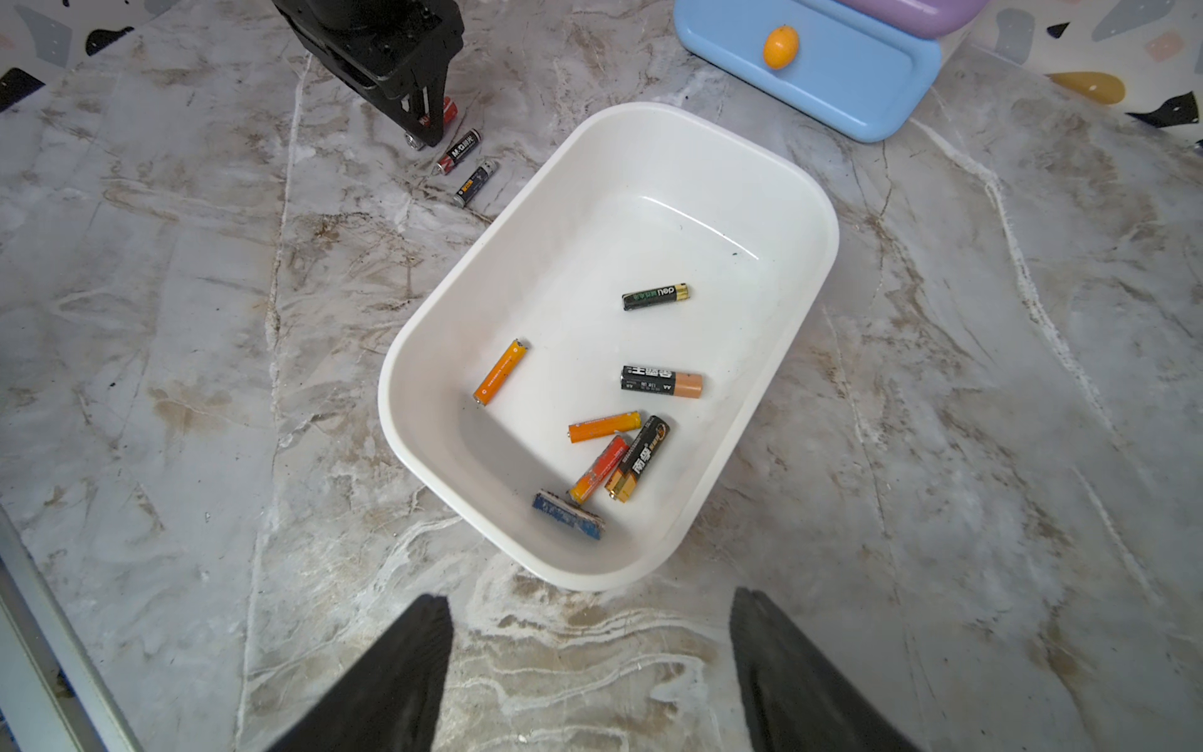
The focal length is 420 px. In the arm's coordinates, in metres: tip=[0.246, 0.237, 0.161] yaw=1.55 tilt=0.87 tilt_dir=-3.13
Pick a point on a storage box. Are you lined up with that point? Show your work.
Storage box: at (651, 195)
Spot straight below the gripper: (604, 594)
Gap right in the image ≈ 0.035 m
Gap up in the image ≈ 0.244 m
Image right, in the arm's axes = (cos(yaw), sin(yaw)) = (cos(1.55), sin(1.55)) = (0.021, 1.000)
Image up, in the arm's axes = (-sin(yaw), cos(yaw)) = (-1.000, 0.021)
Move = gap right × image right + gap up × image up = 0.035 × (0.021, 1.000) + 0.244 × (-1.000, 0.021) = (-0.243, 0.040) m
New position = tip + move = (0.246, 0.237) + (-0.243, 0.040) = (0.003, 0.277) m
Length of the move = √((-0.243)² + 0.040²) = 0.246 m
Lined up (within 0.02 m)? 0.246 ≥ 0.02, so no
